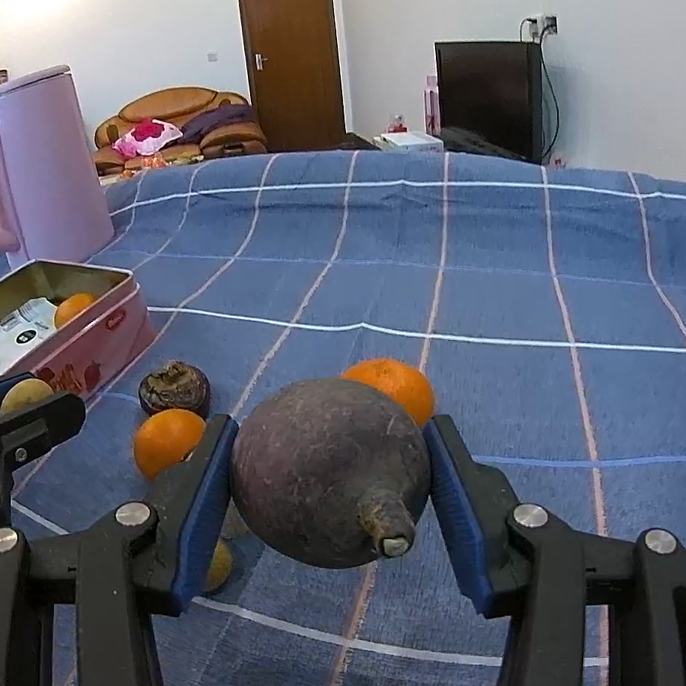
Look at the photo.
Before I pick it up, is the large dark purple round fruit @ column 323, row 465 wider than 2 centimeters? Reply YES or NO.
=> YES
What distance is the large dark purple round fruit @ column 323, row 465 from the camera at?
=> 9.0 centimeters
